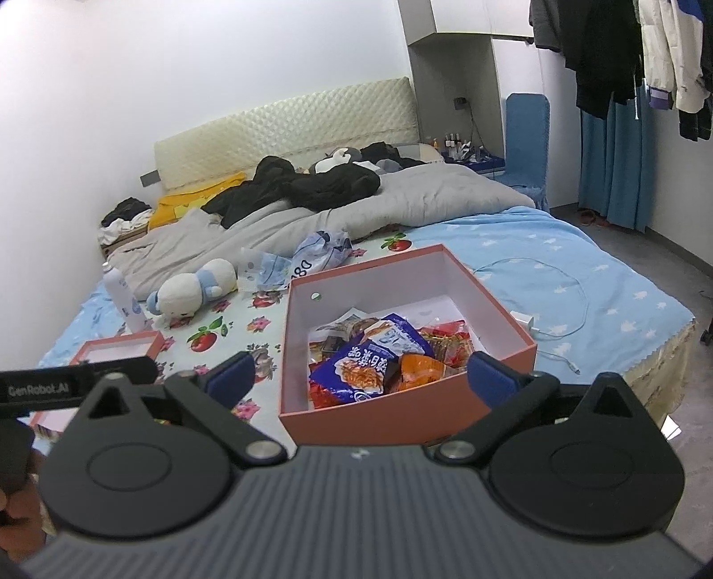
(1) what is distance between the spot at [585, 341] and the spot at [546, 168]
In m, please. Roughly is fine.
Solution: approx. 1.41 meters
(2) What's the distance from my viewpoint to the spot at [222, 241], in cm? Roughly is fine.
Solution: approx. 98 centimeters
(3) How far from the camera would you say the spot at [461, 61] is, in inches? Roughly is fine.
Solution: approx. 72 inches
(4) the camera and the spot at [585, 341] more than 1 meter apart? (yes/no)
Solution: no
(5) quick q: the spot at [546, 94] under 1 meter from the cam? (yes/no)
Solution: no
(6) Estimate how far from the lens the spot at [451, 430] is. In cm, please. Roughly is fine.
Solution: approx. 37 centimeters
